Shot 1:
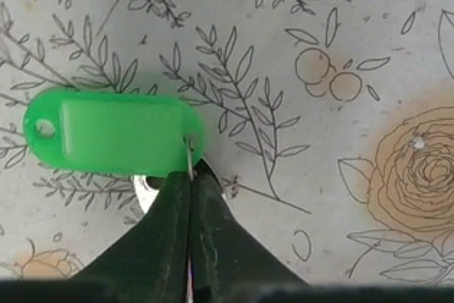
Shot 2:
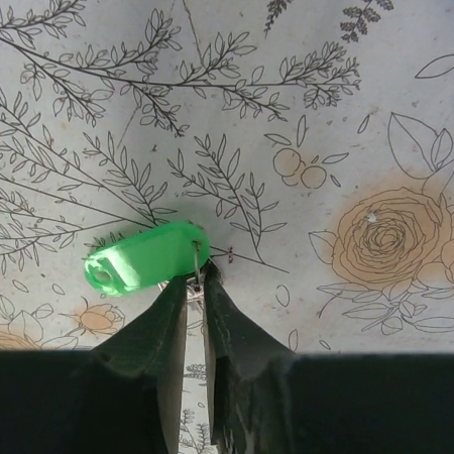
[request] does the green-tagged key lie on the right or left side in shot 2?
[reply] left
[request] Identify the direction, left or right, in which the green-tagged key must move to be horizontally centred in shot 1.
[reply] right
